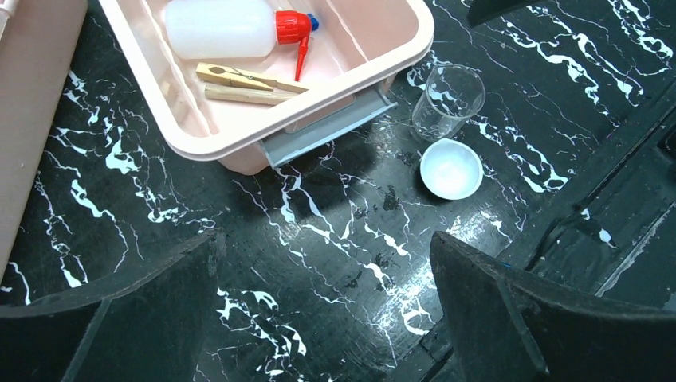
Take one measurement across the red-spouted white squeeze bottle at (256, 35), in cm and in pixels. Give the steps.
Actual size: about 15.1 cm
Endpoints: (164, 17), (308, 45)
Size in pixels = sqrt((308 - 164)^2 + (45 - 17)^2) = 147 px
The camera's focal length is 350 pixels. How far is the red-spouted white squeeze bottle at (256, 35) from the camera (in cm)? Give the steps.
Depth = focal length * actual size / size in pixels = 350 * 15.1 / 147 = 36.0 cm
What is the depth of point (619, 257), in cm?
36.4
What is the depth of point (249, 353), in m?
0.332
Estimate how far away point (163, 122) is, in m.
0.230
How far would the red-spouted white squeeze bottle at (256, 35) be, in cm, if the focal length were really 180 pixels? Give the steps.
Depth = focal length * actual size / size in pixels = 180 * 15.1 / 147 = 18.5 cm
